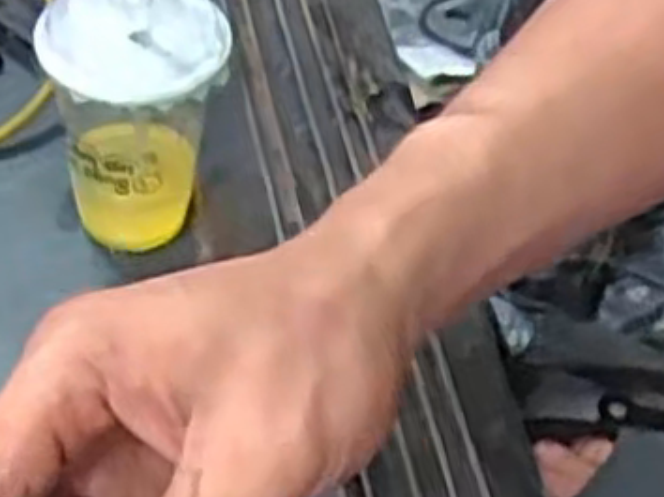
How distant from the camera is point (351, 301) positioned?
30.0cm

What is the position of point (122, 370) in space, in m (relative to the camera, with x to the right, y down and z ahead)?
(-0.047, 0.028, 0.281)

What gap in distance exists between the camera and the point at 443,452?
1.638 feet

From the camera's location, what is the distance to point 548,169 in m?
0.345

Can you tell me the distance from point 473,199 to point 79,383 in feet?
0.374

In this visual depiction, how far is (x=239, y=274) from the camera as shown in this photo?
30.2cm

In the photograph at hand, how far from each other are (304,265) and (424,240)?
33 millimetres

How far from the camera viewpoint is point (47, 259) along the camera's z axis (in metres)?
0.667

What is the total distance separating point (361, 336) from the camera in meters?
0.296

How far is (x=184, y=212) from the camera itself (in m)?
0.684

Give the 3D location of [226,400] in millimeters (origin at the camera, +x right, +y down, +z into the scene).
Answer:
(-24, 34, 282)

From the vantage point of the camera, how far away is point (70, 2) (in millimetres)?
606

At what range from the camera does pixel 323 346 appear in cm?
28.9

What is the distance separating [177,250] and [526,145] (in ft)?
1.235

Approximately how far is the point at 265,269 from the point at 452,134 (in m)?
0.071

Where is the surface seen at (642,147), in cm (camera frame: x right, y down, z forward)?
(8.8, -2.9, 36.6)

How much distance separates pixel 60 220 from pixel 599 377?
0.299 meters
